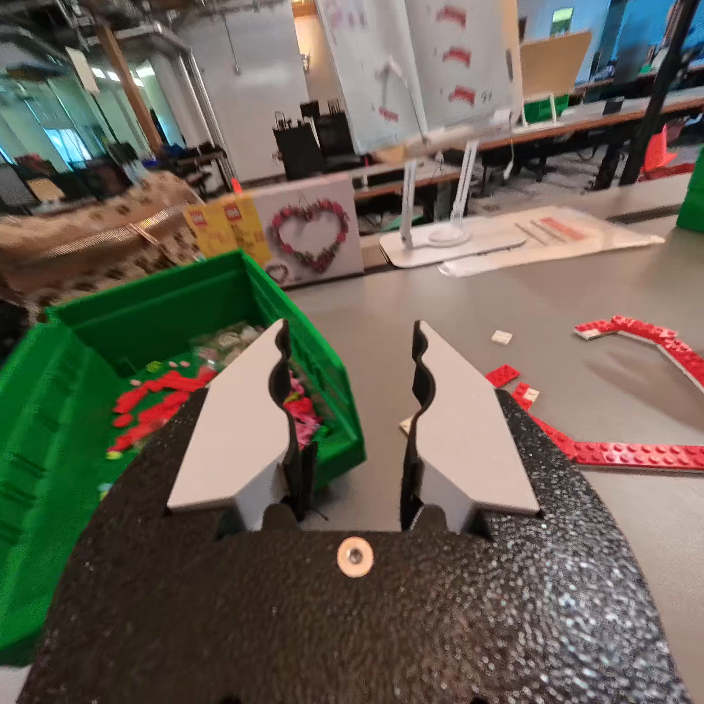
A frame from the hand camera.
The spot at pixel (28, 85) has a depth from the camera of 461cm.
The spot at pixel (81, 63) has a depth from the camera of 304cm.
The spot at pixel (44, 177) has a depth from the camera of 330cm.
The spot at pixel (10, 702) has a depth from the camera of 16cm.
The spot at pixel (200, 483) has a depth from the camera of 6cm.
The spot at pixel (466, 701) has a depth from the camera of 4cm.
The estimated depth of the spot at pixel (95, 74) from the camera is 485cm.
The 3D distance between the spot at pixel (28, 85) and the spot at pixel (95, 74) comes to 96cm.
